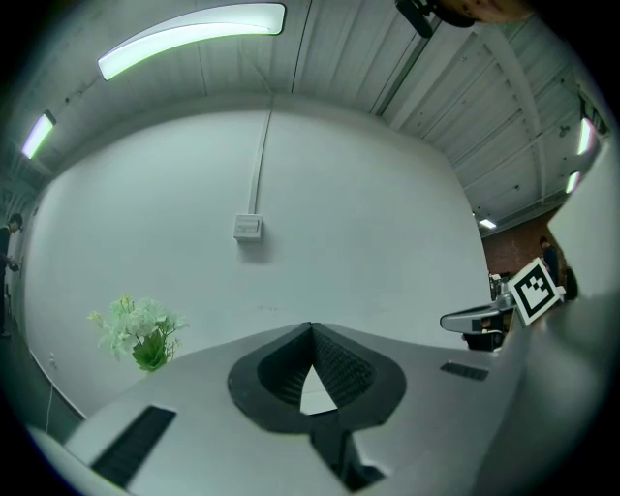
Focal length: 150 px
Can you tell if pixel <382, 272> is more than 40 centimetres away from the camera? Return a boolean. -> True
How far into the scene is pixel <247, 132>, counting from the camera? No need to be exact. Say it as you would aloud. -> Sixty-three centimetres.
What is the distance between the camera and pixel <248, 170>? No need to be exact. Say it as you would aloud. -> Fifty-seven centimetres.
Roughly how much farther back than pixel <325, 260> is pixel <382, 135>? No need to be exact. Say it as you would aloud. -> Thirty-six centimetres.
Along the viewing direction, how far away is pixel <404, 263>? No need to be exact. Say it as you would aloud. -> Sixty-one centimetres.
